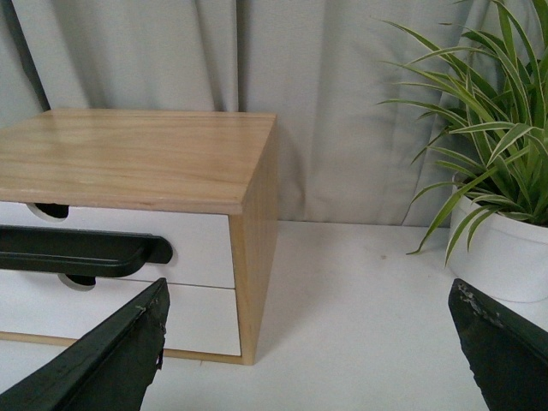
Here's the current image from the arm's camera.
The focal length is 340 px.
**Can you tell how far the similar potted plant at pixel [505, 252] is from the camera? Tell me briefly.**
That's 16.5 in.

**depth from camera for the spot at pixel [142, 357]
Tell me briefly.**
That's 3.4 in.

**Range to the spot at pixel [194, 43]? Tell me briefly.**
It's roughly 17.8 in from the lens.

**How much farther from the camera is the spot at pixel [120, 109] than the spot at pixel [158, 148]? Tell me briefly.**
I'd say 6.7 in.

**Determine whether the spot at pixel [171, 249] is located at a distance greater than 17 in from the camera.**
No.

**Quick one: depth of the spot at pixel [250, 253]? Tell me briefly.**
Maybe 12.2 in.

**Is the gap between the camera and the spot at pixel [118, 179] smaller than 30 in?**
Yes.

